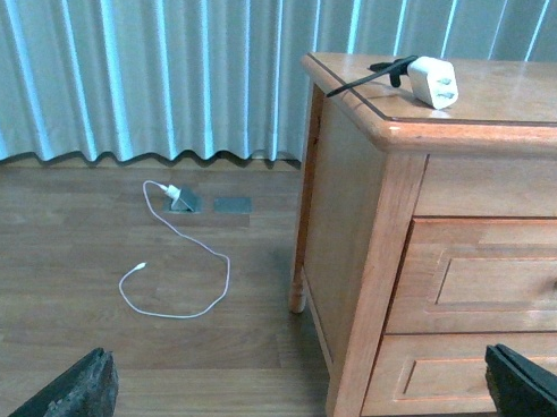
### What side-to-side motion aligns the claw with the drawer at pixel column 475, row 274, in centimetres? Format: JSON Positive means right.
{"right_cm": 23.4}

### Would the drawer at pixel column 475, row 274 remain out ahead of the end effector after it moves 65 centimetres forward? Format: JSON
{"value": false}

